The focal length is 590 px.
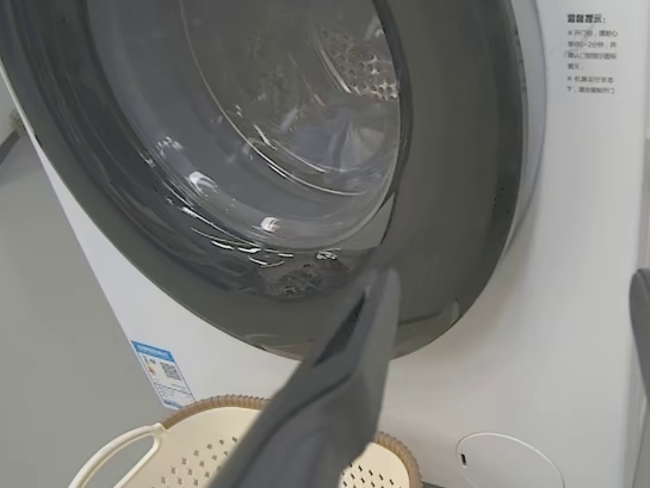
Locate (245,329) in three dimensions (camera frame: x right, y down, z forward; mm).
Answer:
(-62, 71, 532)

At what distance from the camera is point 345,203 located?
48.5 centimetres

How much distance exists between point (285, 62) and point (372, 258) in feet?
0.560

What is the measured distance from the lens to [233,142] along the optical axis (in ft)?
1.811

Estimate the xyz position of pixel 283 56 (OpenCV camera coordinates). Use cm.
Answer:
(-3.2, -14.5, 46.8)

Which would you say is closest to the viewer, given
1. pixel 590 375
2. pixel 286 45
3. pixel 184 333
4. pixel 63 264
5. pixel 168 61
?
pixel 590 375

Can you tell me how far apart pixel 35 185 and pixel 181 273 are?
1301 millimetres

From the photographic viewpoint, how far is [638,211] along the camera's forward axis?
0.316 metres

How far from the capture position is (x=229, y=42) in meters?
0.493

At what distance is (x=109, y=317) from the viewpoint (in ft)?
3.413

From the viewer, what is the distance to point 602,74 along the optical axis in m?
0.286

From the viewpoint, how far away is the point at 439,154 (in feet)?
1.096

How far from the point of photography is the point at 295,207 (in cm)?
52.0

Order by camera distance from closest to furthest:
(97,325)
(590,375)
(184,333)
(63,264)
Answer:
(590,375) < (184,333) < (97,325) < (63,264)

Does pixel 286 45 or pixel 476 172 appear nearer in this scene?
pixel 476 172

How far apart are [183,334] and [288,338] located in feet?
0.676

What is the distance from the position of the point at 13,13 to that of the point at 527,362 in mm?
463

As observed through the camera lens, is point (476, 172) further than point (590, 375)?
No

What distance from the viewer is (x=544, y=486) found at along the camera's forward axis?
1.602 ft

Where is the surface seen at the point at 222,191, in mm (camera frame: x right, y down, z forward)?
(-85, -46, 548)

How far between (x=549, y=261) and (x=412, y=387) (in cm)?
19.6

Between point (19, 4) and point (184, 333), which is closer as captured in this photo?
point (19, 4)

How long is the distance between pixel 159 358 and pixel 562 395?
46.8cm
